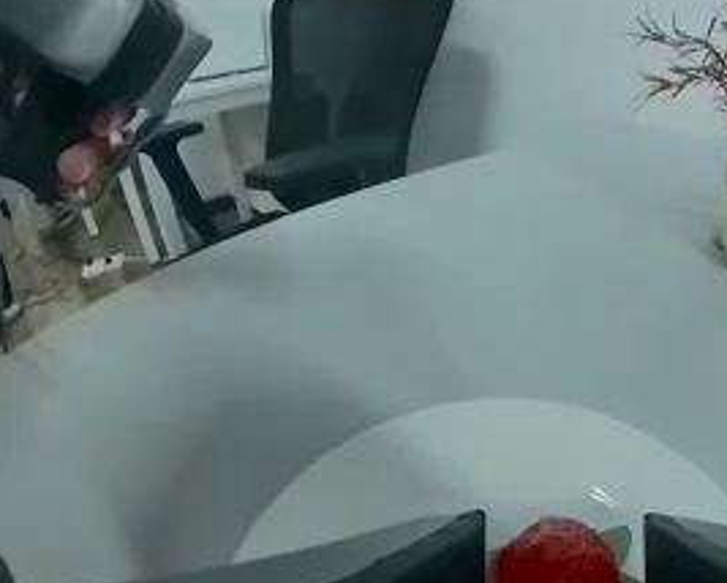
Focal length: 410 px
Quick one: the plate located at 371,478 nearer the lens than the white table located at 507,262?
yes
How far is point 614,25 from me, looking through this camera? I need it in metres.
0.58
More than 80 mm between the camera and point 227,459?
yes
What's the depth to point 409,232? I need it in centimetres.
29
